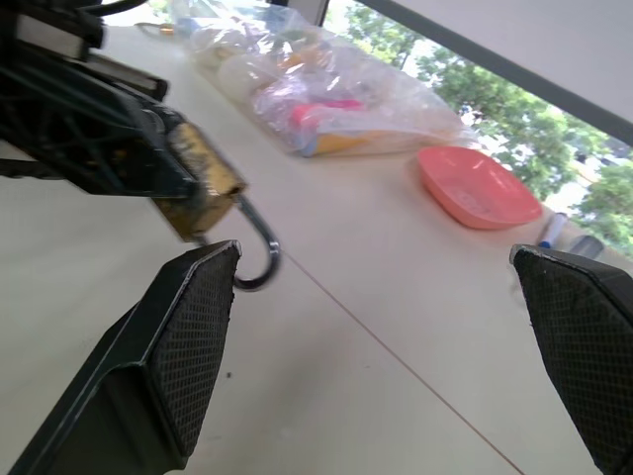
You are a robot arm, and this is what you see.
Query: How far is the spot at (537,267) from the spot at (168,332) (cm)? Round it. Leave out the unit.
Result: 8
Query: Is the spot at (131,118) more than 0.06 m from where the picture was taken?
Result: Yes.
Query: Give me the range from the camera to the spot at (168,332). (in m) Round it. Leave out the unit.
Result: 0.06
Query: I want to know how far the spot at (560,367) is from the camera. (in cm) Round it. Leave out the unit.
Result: 8
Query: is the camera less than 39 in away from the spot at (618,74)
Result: Yes.
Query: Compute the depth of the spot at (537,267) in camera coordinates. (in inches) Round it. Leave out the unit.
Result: 3
